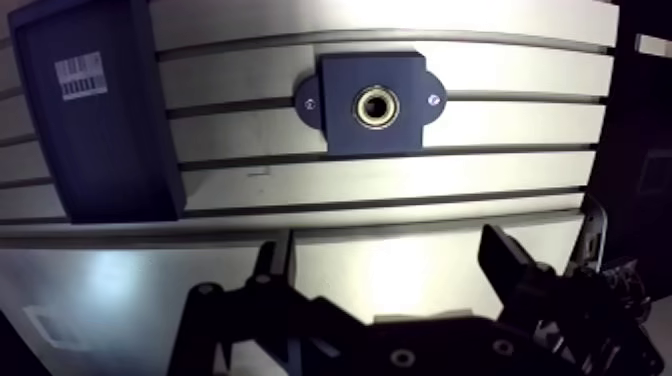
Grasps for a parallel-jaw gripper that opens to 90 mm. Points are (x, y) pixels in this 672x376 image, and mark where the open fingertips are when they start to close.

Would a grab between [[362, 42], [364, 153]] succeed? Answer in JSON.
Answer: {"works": true}

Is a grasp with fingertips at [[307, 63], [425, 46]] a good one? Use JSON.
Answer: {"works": true}

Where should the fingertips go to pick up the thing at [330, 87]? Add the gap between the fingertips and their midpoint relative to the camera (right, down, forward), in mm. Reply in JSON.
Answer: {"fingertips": [[307, 69], [425, 48]], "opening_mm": 90, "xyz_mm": [34, -99, 270]}

